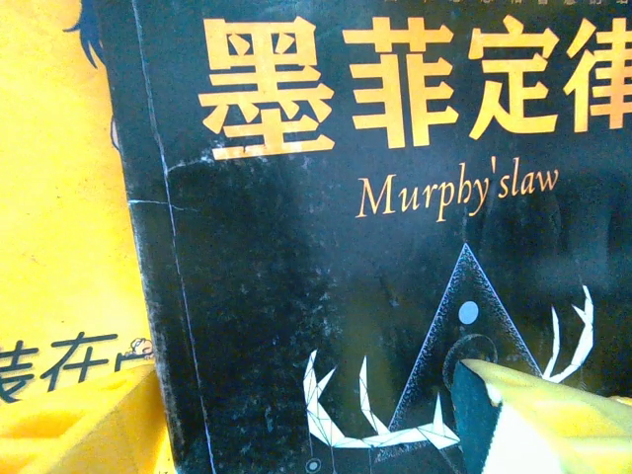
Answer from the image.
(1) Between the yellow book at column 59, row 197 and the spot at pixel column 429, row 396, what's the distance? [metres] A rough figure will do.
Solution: 0.09 m.
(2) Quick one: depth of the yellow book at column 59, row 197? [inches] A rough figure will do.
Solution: 3 in.
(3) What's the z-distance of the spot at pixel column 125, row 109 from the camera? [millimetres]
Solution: 66 mm.
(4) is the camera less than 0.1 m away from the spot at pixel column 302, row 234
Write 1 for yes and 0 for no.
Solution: 1
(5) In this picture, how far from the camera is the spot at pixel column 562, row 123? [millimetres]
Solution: 94 mm.
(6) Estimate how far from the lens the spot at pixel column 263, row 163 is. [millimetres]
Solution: 74 mm.
